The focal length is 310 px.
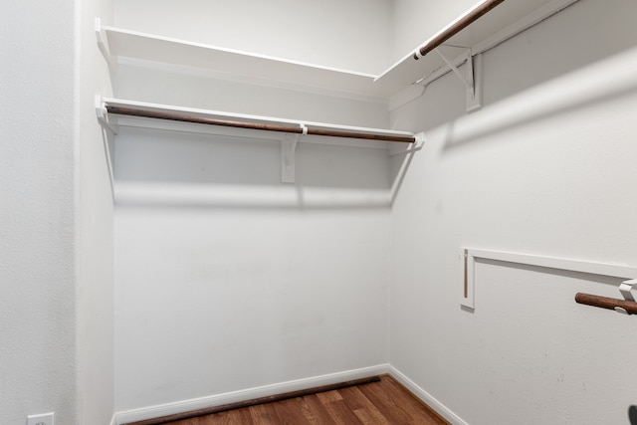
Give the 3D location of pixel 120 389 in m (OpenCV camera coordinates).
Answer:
(-1.08, 0.97, 1.72)

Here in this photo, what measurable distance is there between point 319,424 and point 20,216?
5.62 ft

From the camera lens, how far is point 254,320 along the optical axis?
1989mm

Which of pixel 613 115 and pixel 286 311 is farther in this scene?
pixel 286 311

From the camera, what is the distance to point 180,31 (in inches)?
72.1

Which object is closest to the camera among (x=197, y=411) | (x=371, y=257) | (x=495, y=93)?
(x=495, y=93)

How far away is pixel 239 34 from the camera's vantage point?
196cm

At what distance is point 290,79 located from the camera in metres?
2.00

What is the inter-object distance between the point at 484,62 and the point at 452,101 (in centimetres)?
25

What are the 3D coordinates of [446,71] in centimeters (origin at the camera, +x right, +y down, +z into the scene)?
(72, -80, 178)

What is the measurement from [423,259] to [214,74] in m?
1.71

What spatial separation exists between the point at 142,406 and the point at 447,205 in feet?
6.74

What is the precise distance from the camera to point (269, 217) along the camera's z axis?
2.03m

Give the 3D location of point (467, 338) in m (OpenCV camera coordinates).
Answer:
(0.78, 0.66, 1.65)

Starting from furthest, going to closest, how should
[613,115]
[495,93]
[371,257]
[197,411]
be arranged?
[371,257] → [197,411] → [495,93] → [613,115]

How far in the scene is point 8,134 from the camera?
3.56 feet

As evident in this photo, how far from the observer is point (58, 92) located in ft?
3.64

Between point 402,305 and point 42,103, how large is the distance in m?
2.15

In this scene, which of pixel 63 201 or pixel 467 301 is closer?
pixel 63 201

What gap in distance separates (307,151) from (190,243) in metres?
0.94

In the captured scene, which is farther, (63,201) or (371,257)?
(371,257)

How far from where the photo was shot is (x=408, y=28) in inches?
86.9

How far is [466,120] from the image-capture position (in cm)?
167
